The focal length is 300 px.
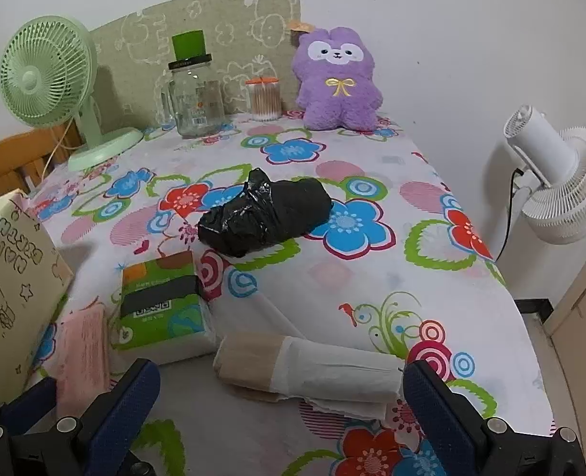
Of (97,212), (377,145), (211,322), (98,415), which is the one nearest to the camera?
(98,415)

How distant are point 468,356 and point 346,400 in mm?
82

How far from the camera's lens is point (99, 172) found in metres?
0.41

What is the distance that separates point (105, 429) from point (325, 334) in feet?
0.42

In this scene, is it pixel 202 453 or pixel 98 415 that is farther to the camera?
pixel 202 453

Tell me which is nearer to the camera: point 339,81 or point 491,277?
point 491,277

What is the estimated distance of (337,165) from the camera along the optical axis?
1.103 feet

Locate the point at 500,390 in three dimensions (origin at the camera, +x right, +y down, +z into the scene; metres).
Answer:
(0.121, 0.081, 0.121)

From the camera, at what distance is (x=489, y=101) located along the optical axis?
1.658 feet

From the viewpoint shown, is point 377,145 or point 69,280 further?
point 377,145

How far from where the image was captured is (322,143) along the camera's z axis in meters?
0.40

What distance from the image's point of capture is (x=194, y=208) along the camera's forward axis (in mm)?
279

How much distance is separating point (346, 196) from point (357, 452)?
22.1 centimetres

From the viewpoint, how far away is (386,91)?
53.1 cm

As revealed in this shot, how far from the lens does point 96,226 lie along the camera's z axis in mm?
274

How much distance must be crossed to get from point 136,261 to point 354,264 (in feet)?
0.58

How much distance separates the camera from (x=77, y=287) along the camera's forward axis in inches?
7.95

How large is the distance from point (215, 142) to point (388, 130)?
0.905ft

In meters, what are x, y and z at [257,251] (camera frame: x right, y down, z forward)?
(-0.027, 0.010, 0.222)

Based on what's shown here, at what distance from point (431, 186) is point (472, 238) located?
3.58 inches

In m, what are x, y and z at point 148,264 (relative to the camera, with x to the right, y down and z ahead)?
(-0.097, 0.016, 0.182)

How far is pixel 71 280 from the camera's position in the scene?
0.684 feet

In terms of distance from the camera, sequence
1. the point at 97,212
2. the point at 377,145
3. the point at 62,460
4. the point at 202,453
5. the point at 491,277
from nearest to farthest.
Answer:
the point at 62,460, the point at 202,453, the point at 491,277, the point at 97,212, the point at 377,145
